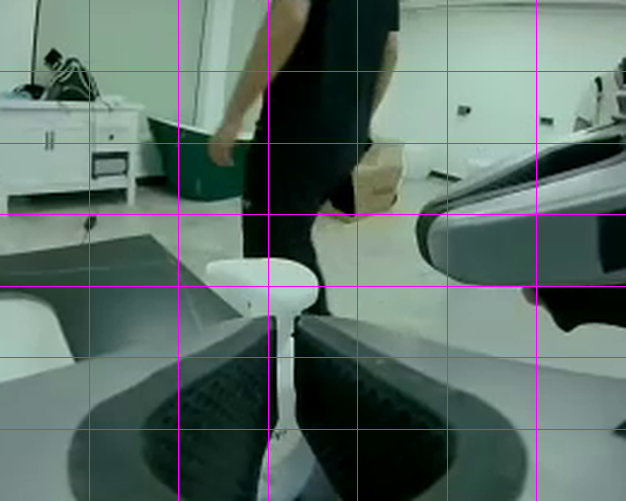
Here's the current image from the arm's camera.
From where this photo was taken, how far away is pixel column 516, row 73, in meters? 4.26
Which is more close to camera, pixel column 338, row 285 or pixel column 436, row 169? pixel column 338, row 285
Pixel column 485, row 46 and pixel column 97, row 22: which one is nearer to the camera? pixel column 97, row 22
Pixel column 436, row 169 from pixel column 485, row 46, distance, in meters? 1.96
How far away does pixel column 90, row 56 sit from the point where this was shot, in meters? 2.50
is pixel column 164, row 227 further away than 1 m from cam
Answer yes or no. yes
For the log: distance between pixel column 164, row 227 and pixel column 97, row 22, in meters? 1.94
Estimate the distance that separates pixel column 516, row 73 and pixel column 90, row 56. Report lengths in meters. 5.17
